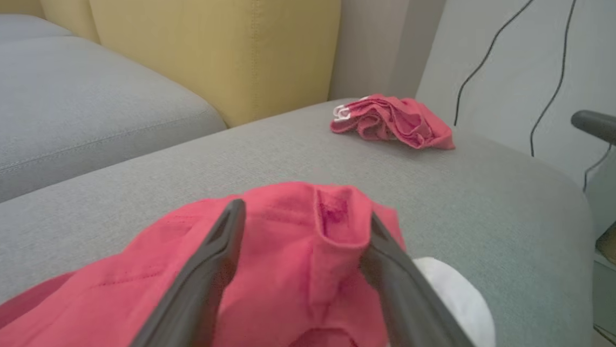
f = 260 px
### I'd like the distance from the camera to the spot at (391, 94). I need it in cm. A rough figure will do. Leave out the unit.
75

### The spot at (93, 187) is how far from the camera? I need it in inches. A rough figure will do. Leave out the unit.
11

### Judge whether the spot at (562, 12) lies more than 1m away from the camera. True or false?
False.

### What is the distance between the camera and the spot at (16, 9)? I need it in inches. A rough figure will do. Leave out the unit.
66

